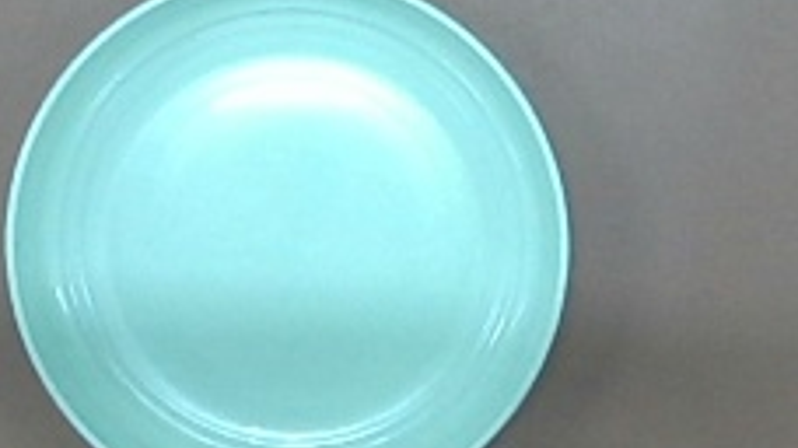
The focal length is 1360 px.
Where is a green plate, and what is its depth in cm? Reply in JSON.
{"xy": [288, 246], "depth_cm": 49.8}
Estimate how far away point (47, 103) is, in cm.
47.1
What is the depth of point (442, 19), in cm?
46.9
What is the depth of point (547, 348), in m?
0.477
